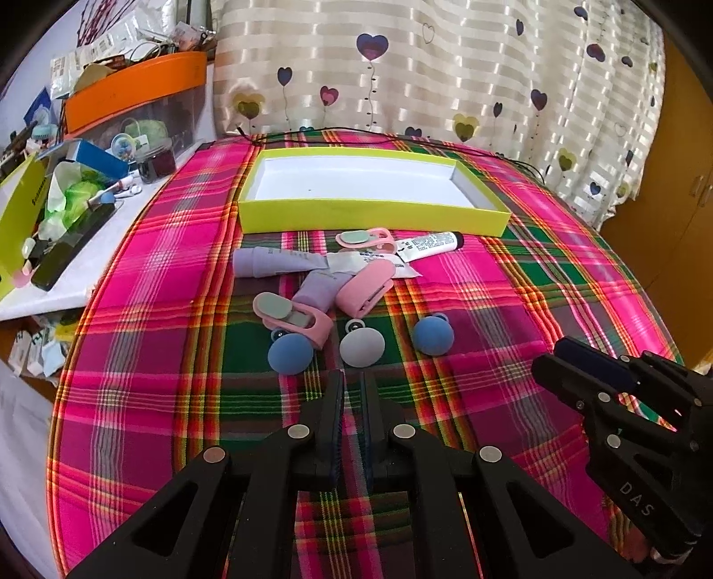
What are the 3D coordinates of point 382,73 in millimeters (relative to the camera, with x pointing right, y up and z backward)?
(59, 489, -424)

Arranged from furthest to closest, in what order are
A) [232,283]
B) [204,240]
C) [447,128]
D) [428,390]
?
1. [447,128]
2. [204,240]
3. [232,283]
4. [428,390]

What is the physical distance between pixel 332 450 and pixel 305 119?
641 millimetres

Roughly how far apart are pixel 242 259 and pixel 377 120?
521mm

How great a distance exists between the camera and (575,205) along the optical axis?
70.7cm

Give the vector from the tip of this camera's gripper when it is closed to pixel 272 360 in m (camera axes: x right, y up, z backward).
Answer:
(-0.045, 0.004, -0.017)

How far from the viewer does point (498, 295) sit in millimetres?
218

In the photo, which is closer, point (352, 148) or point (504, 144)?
point (352, 148)

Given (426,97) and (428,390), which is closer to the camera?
(428,390)

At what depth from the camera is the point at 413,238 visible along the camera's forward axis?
23.9 cm

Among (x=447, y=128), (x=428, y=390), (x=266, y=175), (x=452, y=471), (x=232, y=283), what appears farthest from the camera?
(x=447, y=128)

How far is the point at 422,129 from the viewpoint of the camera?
1.764 ft

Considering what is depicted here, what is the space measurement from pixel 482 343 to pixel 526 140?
77.7 centimetres

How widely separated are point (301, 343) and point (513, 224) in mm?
318

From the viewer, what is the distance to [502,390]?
0.524 feet

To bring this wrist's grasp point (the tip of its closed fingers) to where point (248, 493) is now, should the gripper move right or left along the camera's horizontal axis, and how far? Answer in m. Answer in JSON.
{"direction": "left", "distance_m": 0.024}

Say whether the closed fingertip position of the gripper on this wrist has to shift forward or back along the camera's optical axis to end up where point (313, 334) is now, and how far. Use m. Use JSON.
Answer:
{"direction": "forward", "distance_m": 0.027}

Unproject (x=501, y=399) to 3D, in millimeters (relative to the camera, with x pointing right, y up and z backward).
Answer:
(98, -62, -156)

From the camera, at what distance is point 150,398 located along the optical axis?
0.133m

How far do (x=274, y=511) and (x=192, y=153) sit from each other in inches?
22.95

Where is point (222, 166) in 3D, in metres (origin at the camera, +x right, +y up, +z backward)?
(-0.204, 0.215, -0.351)

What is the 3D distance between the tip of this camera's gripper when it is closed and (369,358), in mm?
29

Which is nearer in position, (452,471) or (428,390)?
(452,471)

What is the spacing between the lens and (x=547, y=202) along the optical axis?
0.407m

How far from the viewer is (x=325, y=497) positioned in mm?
115

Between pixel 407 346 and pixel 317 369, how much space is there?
0.201ft

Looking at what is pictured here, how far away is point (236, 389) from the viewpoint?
14.8cm
